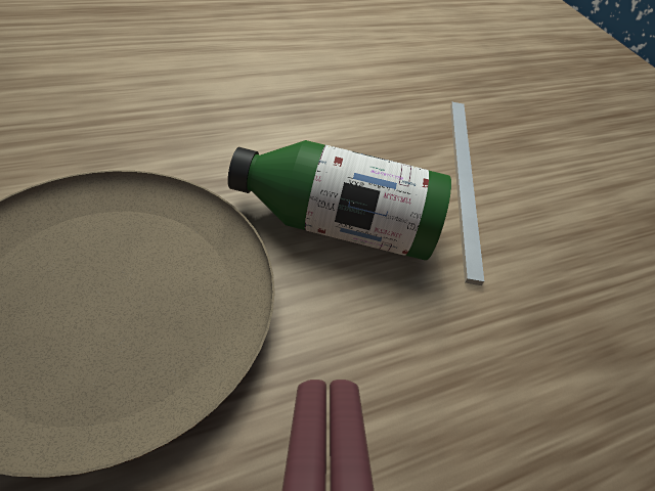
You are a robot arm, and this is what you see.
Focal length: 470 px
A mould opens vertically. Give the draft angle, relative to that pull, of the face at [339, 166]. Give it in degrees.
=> 79
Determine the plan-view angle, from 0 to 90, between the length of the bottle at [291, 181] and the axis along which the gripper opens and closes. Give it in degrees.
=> 12
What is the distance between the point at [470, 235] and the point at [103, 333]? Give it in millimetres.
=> 257
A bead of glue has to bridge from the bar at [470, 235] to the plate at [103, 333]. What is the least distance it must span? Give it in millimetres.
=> 136
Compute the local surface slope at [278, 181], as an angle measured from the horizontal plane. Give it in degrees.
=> 57
